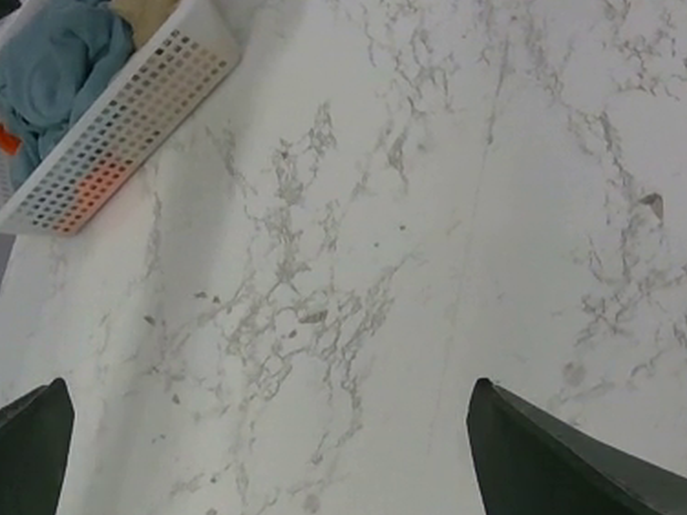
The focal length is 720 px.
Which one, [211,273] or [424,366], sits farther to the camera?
[211,273]

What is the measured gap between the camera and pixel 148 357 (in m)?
0.621

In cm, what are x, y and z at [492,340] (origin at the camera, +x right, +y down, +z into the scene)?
(9.2, 5.2, 45.1)

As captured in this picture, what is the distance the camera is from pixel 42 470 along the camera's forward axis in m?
0.125

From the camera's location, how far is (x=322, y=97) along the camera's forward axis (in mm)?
609

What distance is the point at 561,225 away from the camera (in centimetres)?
45.2

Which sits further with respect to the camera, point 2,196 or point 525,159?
point 2,196

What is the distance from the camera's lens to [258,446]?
0.522m

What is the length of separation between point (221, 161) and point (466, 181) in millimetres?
250

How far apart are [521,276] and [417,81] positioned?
0.608ft

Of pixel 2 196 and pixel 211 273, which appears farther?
pixel 2 196

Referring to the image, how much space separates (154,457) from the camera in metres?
0.578

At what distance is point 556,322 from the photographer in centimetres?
43.3

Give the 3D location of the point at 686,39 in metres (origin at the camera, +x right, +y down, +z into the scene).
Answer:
(0.202, -0.129, 0.451)

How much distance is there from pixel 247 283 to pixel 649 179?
304mm

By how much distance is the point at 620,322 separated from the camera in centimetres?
41.3

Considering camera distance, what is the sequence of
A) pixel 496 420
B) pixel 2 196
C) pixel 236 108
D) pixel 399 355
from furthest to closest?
pixel 2 196, pixel 236 108, pixel 399 355, pixel 496 420

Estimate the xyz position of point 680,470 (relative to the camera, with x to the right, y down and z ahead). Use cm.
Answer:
(17.0, 10.8, 37.1)

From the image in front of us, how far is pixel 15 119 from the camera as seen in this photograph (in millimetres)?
742

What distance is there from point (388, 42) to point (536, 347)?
0.933ft

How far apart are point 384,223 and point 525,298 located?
0.124 m

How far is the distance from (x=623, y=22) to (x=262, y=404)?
0.356m

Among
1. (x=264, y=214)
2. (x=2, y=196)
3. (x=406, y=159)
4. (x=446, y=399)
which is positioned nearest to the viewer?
(x=446, y=399)
